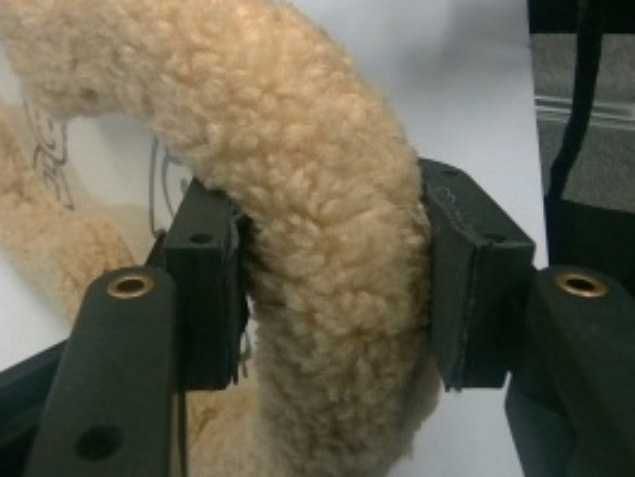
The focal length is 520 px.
Seen from the camera, the surface at (345, 165) lies at a depth of 92 mm.
From the viewpoint of this photo, the surface at (523, 97) is 262 mm away.
A string stretched from the surface at (345, 165) to the surface at (361, 422) would measure 47 mm.
Seen from the camera, of the surface at (361, 422) and the surface at (123, 439) the further one is the surface at (361, 422).
The vector from the surface at (482, 307) to the surface at (123, 439) has a length of 56 mm.
Between the surface at (282, 256) and the surface at (347, 432), the distance is 35 mm.
The surface at (482, 307) lies at roughly 84 mm from the camera.
